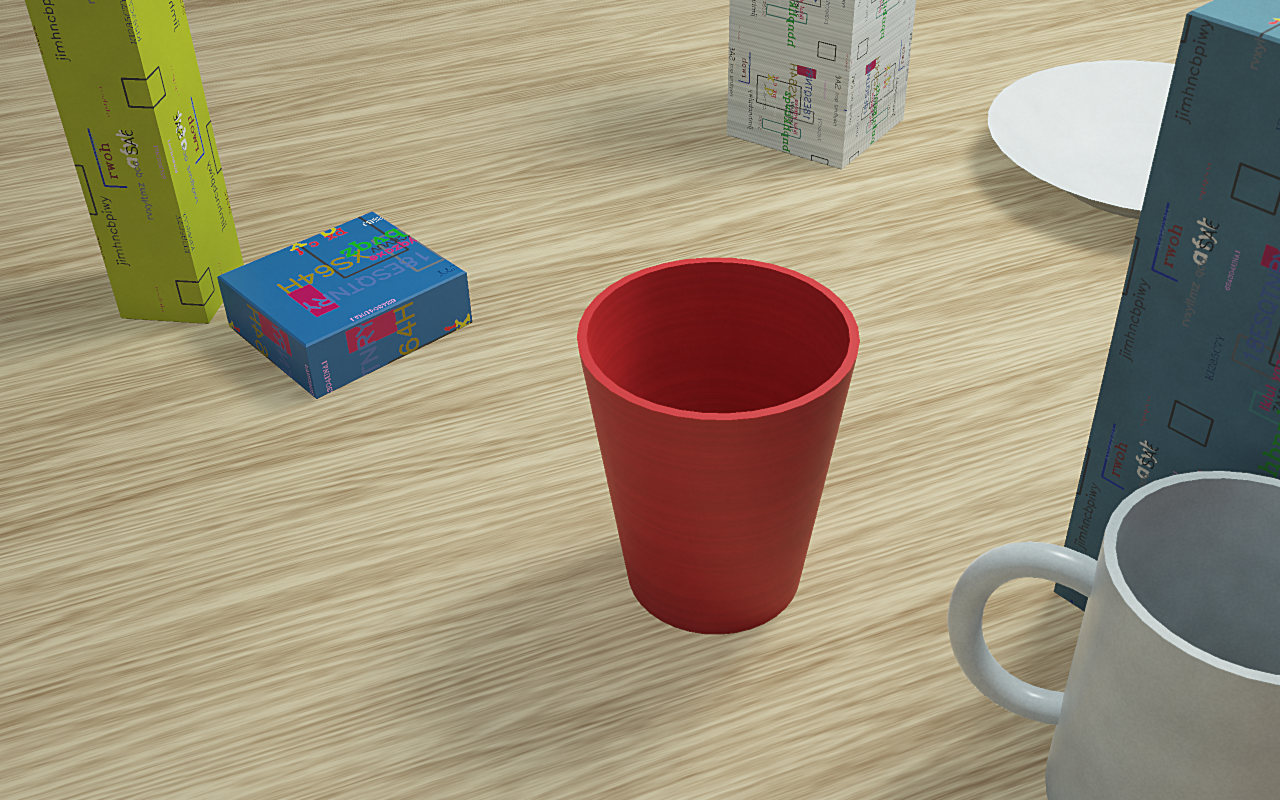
The camera sees the cup @ (716,474) at a depth of 40.9 centimeters.
A string stretched from point (82,32) to point (234,551) would measure 21.2 centimeters.
The straight-line distance between the cup @ (716,474) and the box @ (345,302) is 23.4 centimeters.
Seen from the camera, the box @ (345,302) lies at a depth of 58.1 centimeters.
Out of the mug @ (1138,672) and point (234,551), closest to the camera is the mug @ (1138,672).
From where the picture was taken, point (1092,741) is about 37.4 centimeters away.
Seen from the camera, point (1007,91) lies at a depth of 73.6 centimeters.
Point (724,56) sits 83.4 centimeters from the camera.
